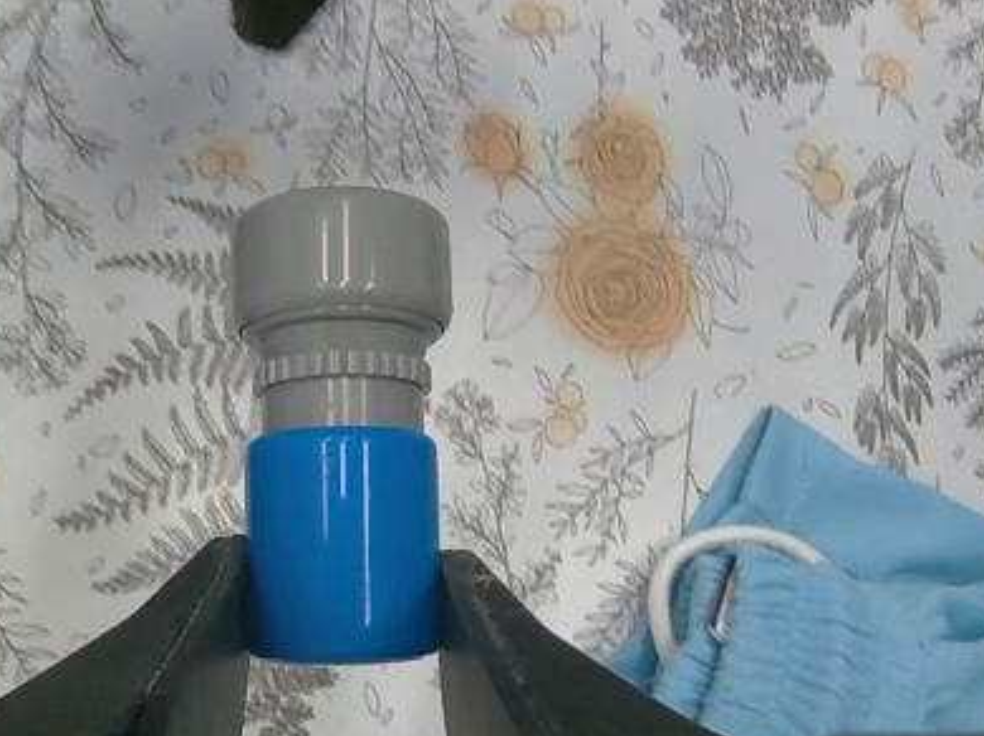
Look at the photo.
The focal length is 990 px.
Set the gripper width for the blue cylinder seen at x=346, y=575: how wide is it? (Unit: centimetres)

2.5 cm

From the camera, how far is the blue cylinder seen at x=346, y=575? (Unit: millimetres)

129 mm

